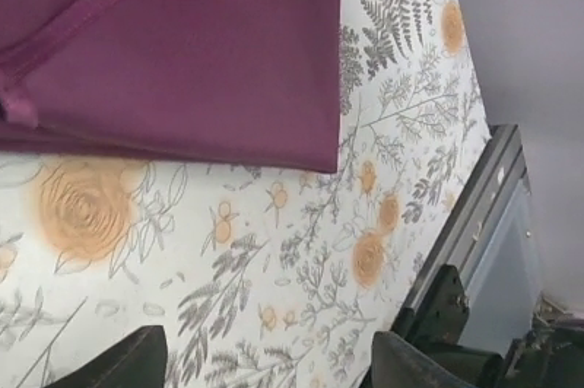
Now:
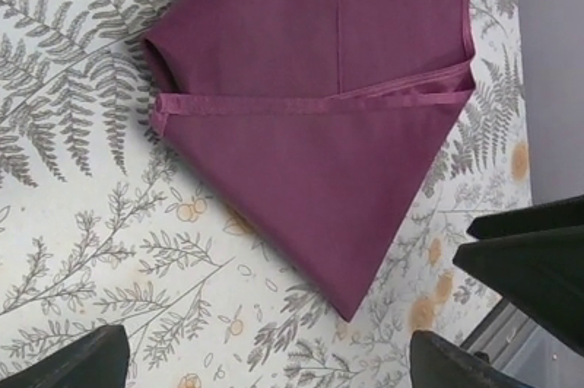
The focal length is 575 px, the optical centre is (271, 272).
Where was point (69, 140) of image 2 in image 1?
out of view
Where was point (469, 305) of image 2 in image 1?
[423, 220]
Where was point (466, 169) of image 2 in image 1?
[387, 61]
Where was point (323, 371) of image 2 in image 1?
[257, 375]
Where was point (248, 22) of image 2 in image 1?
out of view
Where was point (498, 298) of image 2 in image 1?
[455, 197]
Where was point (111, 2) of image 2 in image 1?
out of view
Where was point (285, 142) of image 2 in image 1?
[110, 120]
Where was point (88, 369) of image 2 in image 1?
on the gripper
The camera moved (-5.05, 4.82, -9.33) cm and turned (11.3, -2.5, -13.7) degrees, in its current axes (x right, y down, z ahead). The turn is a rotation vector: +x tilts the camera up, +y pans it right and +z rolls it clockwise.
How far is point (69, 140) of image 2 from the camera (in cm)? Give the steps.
In image 1: out of view, so can't triangulate
Depth by eye ≈ 24.9 cm
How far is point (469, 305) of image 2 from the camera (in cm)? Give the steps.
In image 1: (423, 220)
Lens distortion: small
With the camera's turn undone = (423, 220) rotated by (-11.3, 2.5, 13.7) degrees = (446, 374)
Shift in y = 374 − 305 = 69 px
Pixels from centre = 374 − 272 = 102 px
Depth = (focal length × move down − pixels from centre × move ahead) ÷ shift = (575 × 4.82 − 102 × (-9.33)) ÷ 69 = (2771.5 − (-951.66)) ÷ 69 = 3723.16 ÷ 69 = 54.0 cm
